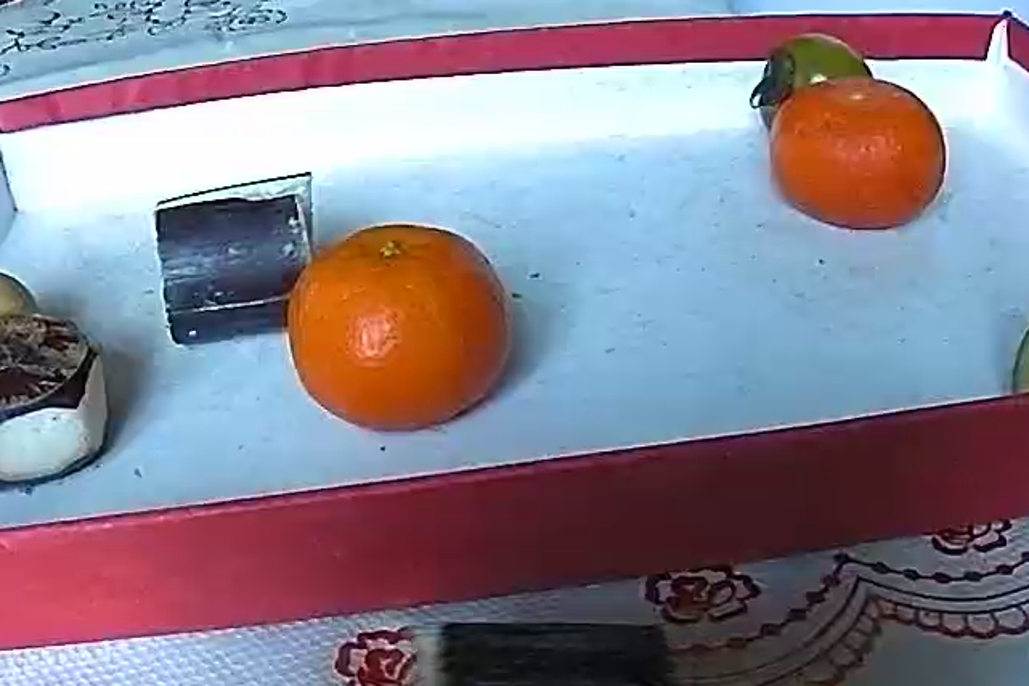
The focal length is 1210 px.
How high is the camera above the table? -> 0.139m
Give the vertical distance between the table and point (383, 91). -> 0.023m
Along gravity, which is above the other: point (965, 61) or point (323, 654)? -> Point (965, 61)
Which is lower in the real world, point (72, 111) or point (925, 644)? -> Point (925, 644)
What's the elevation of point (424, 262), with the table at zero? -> 0.033m
